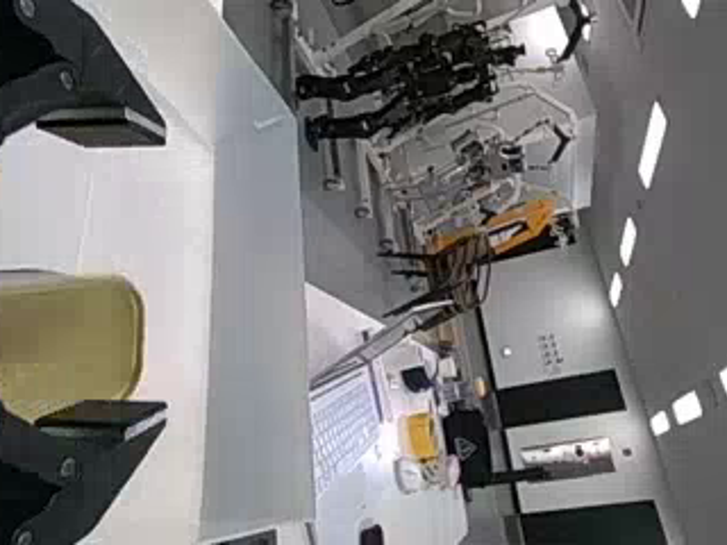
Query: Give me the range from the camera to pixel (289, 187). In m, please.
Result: About 0.416 m
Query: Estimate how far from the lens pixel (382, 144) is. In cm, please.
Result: About 416.8 cm
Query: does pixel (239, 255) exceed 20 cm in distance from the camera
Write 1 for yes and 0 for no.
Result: 1
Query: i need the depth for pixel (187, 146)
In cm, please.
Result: About 42.9 cm
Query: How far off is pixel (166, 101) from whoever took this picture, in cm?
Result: About 41.0 cm
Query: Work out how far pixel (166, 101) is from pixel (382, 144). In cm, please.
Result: About 388.9 cm
